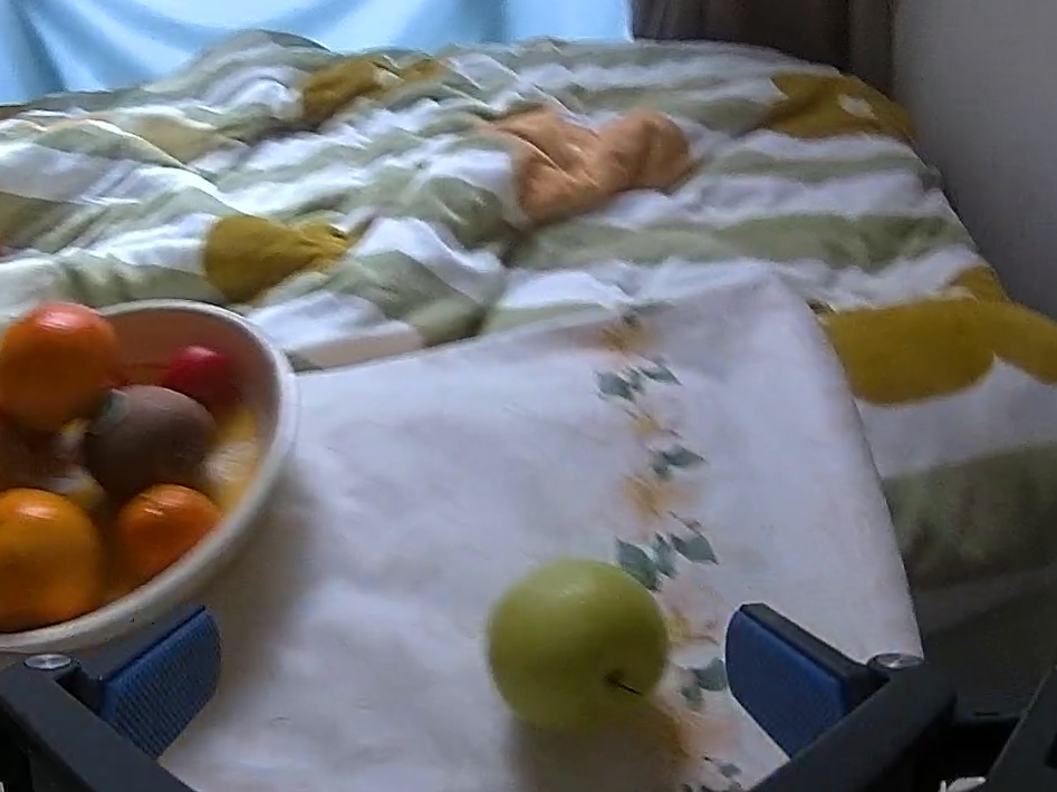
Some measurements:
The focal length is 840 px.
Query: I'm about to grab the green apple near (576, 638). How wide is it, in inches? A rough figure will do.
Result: 2 inches
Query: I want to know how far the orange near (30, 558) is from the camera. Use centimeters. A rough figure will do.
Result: 26 centimeters
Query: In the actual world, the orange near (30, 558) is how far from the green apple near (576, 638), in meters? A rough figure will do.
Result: 0.18 meters
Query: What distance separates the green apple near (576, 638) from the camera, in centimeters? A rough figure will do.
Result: 22 centimeters
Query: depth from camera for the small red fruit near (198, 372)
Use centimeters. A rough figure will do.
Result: 36 centimeters
